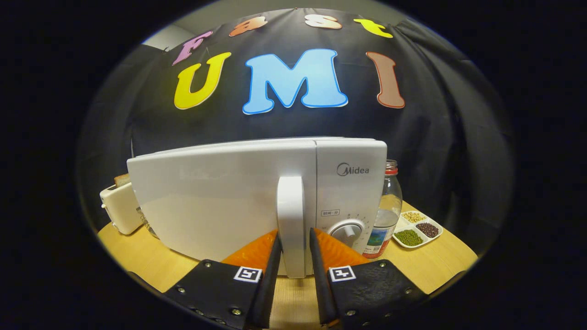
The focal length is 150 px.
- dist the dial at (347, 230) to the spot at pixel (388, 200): 77 millimetres
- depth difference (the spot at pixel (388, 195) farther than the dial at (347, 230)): 30 millimetres
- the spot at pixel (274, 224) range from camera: 137 millimetres
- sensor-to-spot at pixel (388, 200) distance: 164 millimetres
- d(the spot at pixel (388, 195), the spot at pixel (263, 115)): 432 millimetres
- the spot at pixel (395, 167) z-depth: 162 millimetres
